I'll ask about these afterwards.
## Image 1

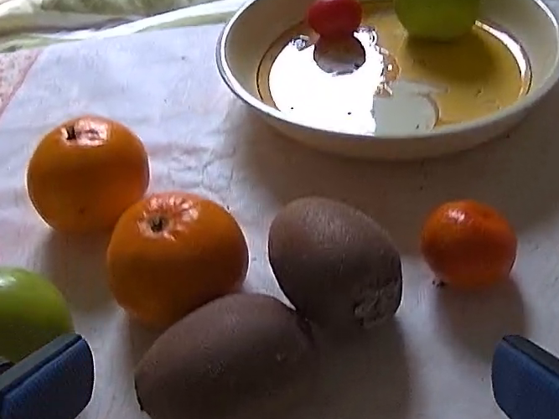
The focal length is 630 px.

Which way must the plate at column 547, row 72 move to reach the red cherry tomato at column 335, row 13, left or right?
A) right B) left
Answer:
B)
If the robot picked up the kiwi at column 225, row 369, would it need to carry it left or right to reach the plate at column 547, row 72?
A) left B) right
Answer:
B)
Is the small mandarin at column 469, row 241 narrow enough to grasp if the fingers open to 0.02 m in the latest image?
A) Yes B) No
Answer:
B)
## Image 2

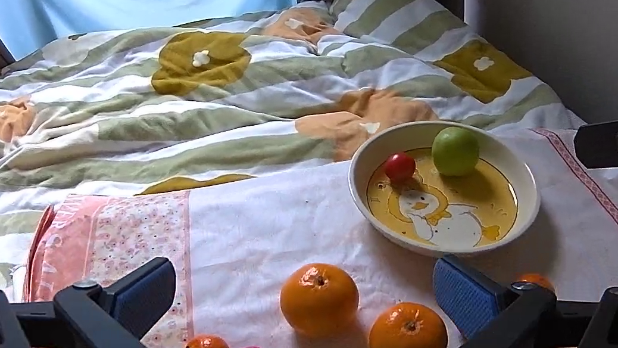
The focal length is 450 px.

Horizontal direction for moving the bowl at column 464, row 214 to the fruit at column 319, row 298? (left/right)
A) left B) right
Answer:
A)
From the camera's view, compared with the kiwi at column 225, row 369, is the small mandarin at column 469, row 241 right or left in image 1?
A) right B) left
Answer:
A)
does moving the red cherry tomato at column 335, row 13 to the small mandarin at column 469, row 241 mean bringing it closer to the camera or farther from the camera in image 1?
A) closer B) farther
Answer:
A)
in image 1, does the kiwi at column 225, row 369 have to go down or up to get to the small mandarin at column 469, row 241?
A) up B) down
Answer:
A)
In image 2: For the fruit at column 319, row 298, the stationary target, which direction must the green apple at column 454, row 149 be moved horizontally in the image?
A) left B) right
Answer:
A)
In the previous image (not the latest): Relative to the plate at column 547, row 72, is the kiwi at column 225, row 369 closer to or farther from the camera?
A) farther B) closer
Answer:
B)
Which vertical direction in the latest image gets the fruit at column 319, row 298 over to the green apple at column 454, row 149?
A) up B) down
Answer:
A)
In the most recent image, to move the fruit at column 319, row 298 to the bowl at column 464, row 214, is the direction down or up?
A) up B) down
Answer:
A)
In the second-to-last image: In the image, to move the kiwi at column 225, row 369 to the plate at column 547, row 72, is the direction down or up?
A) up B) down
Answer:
A)
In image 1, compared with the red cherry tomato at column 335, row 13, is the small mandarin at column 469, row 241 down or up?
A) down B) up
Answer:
A)
